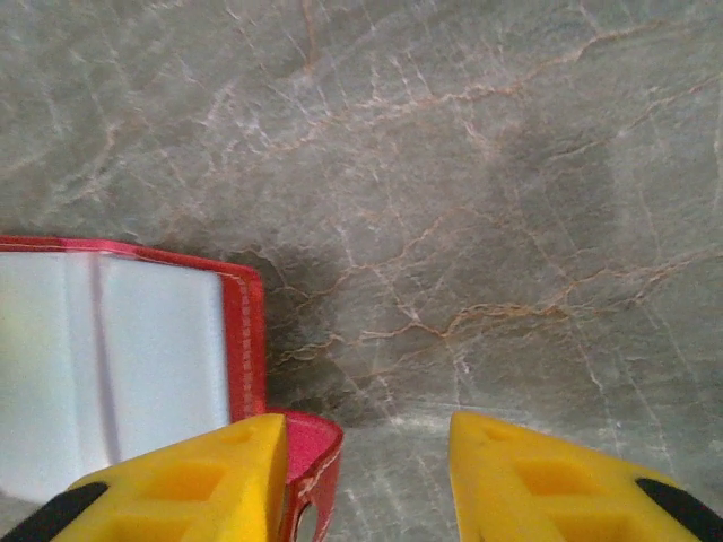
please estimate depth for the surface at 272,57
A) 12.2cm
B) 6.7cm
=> A
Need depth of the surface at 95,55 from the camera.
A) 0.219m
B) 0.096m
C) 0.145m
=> C
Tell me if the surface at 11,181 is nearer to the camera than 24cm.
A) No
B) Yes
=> B
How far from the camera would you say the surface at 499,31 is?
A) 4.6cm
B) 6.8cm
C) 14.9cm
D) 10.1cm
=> D
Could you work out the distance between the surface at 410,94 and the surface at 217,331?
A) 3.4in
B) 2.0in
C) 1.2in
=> A
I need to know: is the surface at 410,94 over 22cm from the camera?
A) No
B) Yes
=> A
